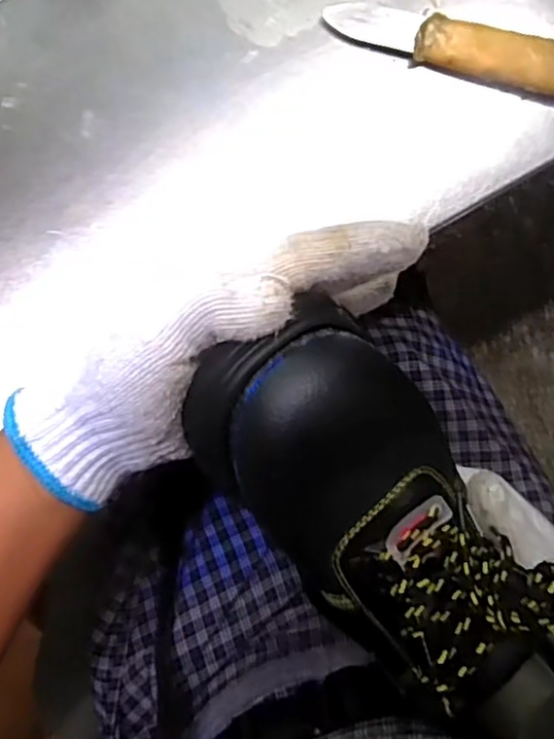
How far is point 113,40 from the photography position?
14.13 inches

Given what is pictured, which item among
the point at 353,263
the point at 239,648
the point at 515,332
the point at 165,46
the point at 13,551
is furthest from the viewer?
the point at 515,332

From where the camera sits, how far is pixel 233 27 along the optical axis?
1.159ft

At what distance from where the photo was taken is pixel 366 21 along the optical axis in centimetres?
34.5

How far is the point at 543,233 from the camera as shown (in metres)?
1.057

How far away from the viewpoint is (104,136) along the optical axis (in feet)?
1.188

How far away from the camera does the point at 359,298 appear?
1.104 feet

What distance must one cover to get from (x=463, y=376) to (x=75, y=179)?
334 mm

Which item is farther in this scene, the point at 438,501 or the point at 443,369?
the point at 443,369

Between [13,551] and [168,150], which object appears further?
[168,150]

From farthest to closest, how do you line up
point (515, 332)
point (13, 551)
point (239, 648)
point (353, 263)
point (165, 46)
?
point (515, 332), point (239, 648), point (165, 46), point (13, 551), point (353, 263)

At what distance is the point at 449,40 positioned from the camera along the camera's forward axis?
1.113ft

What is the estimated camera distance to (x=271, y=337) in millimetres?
258

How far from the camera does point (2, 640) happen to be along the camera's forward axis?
31.2cm

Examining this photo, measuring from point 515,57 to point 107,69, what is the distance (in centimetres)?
22.7

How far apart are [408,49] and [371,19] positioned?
1.02 inches

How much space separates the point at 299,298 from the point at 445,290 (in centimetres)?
81.9

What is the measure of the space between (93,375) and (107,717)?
0.324m

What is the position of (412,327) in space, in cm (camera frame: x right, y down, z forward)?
(10.8, -3.5, 51.3)

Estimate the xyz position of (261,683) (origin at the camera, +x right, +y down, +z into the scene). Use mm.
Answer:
(-9, 200, 430)

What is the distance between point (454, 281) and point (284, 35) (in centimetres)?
75.7

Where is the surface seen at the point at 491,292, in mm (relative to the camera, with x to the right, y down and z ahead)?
(357, -131, 1067)

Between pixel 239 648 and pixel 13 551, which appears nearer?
pixel 13 551
